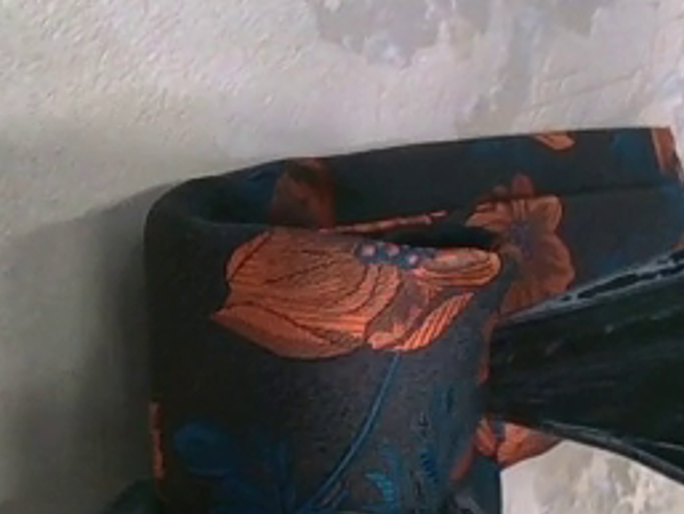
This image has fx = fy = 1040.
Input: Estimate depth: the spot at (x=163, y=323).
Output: Around 12.3 cm.
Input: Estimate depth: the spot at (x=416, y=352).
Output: Around 11.7 cm.
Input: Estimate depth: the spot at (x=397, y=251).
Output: Around 11.5 cm.
